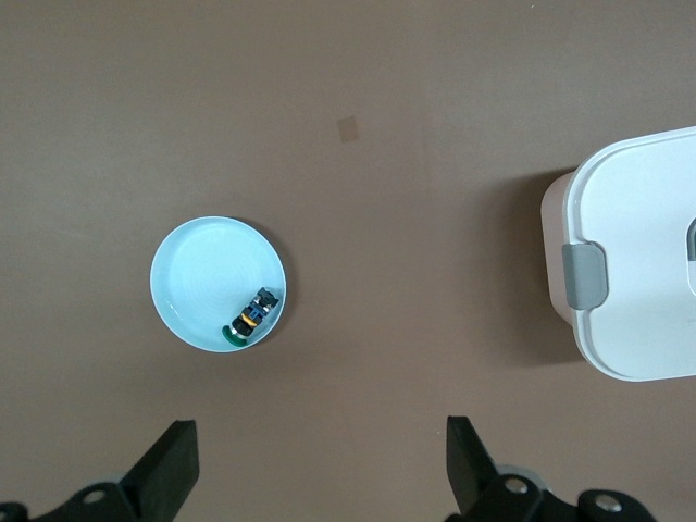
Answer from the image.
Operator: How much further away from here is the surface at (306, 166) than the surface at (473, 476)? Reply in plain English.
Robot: Along the optical axis, the surface at (306, 166) is offset behind the surface at (473, 476) by 43.4 centimetres.
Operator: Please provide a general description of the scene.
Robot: A light blue plate holding a small, multicoloured toy-like object rests on a plain brownish surface. A white lidded container with a grey latch is partly visible on the right. Two dark gripper fingers extend into view from the bottom edge.
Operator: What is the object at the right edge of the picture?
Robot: It is a white lidded container with a grey latch.
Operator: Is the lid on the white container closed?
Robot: Yes, the lid on the white container is closed.
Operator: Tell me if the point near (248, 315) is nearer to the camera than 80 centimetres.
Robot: yes
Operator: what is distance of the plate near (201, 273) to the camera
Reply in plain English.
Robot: The distance from the camera to the plate near (201, 273) comes out to 57.7 centimetres.
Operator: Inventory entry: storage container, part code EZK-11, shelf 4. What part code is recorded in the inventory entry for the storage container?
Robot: The recorded part code is EZK-11.
